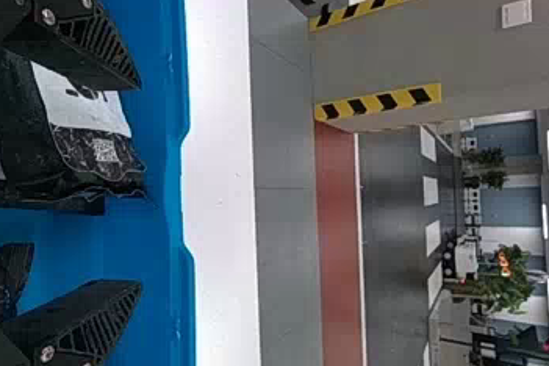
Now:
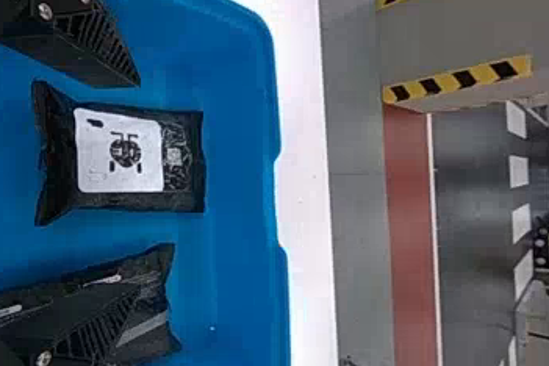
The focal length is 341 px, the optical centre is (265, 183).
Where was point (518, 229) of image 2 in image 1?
[431, 243]
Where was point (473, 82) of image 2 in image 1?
[394, 105]
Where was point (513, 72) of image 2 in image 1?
[428, 98]
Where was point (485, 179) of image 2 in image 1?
[403, 196]
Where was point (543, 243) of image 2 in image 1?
[450, 255]
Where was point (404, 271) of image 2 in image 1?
[332, 284]
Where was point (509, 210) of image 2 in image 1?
[423, 226]
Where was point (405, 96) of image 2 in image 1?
[335, 114]
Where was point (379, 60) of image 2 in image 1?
[311, 78]
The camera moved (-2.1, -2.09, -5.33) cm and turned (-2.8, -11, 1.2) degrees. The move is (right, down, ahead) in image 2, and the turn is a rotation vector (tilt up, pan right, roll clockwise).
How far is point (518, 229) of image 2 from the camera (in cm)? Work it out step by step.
Same point in image 1: (431, 243)
Lens distortion: small
Corrected for the turn = (431, 243) rotated by (2.8, 11, -1.2) degrees = (521, 228)
Parallax in x = 521 - 518 = 3 px, too small to triangulate
Depth ~ 594.4 cm
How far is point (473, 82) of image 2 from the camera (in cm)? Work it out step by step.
Same point in image 1: (394, 105)
Lens distortion: small
Corrected for the turn = (394, 105) rotated by (2.8, 11, -1.2) degrees = (476, 75)
Parallax in y = 75 - 82 = -7 px, too small to triangulate
Depth ~ 192.1 cm
